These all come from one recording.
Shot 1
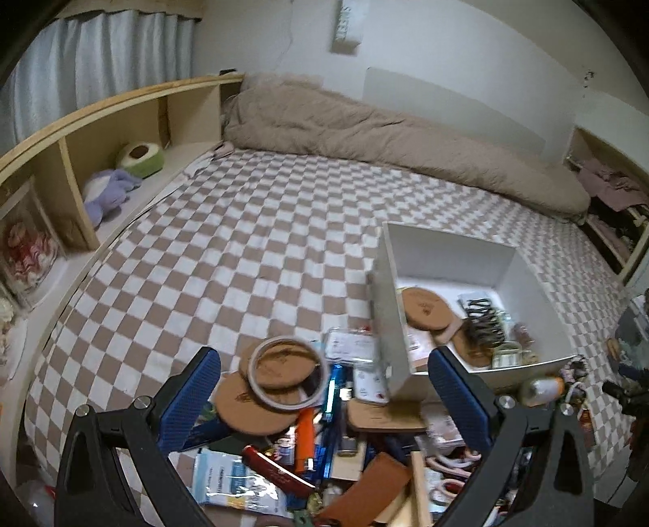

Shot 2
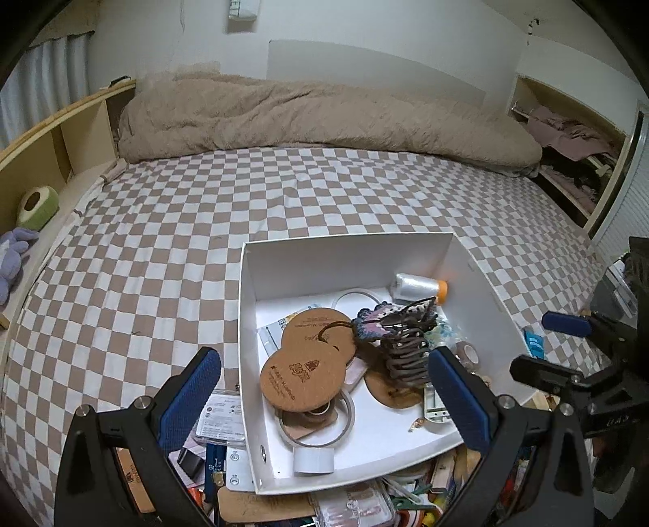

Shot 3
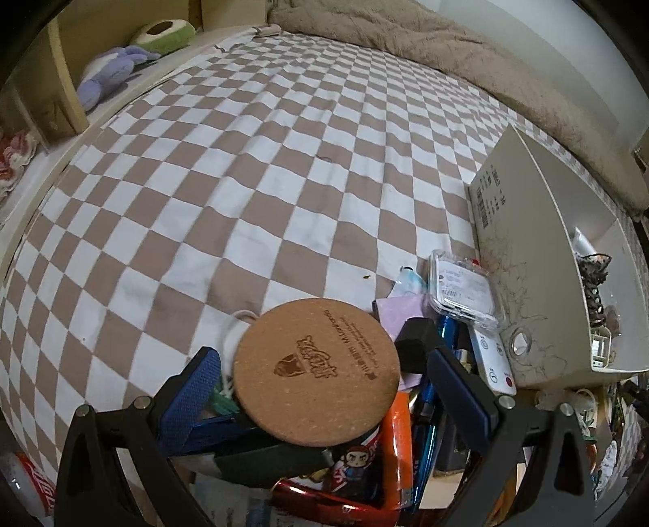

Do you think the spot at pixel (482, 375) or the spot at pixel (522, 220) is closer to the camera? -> the spot at pixel (482, 375)
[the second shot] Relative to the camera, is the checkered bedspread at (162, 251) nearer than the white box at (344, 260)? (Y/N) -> N
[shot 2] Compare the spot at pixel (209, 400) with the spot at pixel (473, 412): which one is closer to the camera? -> the spot at pixel (473, 412)
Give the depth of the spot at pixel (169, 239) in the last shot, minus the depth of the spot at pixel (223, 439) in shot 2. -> -1.6 inches
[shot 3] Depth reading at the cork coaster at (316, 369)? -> around 5.4 inches
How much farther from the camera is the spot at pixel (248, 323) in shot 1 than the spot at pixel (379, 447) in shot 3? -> 9.2 inches
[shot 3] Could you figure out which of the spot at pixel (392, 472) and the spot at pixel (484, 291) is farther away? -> the spot at pixel (484, 291)
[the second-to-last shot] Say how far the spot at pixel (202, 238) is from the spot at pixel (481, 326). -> around 20.6 inches
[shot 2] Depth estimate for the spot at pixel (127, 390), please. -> around 9.6 inches
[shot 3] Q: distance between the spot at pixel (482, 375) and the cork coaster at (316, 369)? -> around 4.5 inches
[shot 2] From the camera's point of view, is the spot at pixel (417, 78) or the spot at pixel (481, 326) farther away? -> the spot at pixel (417, 78)
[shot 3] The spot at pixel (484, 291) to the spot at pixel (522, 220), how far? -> around 3.1 inches
